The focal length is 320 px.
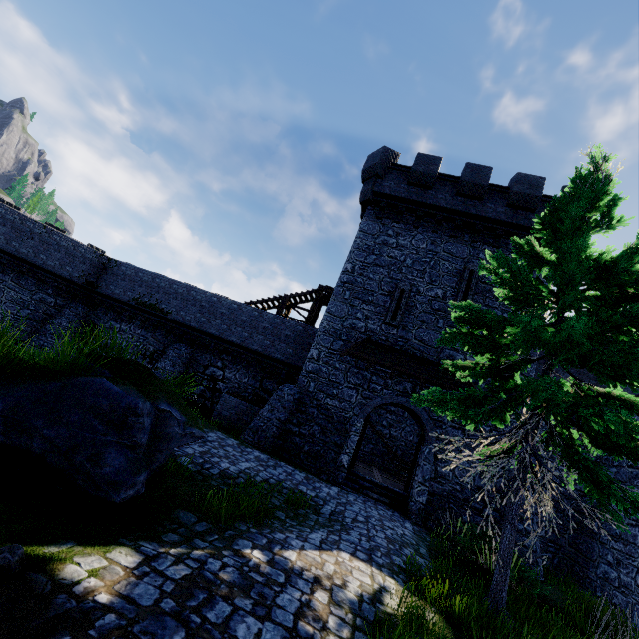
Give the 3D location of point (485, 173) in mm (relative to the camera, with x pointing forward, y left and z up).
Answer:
(16312, -8488, 7468)

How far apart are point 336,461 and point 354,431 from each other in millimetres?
1449

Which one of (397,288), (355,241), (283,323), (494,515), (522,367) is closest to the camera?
(522,367)

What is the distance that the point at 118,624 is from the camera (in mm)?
2670

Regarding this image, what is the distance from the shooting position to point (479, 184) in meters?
16.2

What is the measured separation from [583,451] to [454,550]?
6.49 metres

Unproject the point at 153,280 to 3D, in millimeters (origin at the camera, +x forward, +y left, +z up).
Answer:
(21578, 11227, 2664)

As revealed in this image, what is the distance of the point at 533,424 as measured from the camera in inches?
244

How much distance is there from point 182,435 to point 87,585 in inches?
110

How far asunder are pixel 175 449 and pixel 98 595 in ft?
20.1

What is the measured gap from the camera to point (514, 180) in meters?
16.0

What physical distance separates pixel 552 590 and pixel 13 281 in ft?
99.1

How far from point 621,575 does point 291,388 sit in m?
14.3

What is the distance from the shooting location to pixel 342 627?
3.91m

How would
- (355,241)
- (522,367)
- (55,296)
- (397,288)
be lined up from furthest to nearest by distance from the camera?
(55,296) → (355,241) → (397,288) → (522,367)

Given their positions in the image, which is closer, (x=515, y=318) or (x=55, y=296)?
(x=515, y=318)

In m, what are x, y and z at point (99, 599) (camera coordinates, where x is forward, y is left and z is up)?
(2.84, 1.96, -2.49)

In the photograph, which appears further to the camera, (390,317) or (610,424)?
(390,317)

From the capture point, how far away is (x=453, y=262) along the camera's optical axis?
632 inches

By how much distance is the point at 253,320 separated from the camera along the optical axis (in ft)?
64.8

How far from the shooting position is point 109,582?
3074mm

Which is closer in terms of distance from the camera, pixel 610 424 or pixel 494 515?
pixel 610 424

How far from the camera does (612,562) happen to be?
12320mm
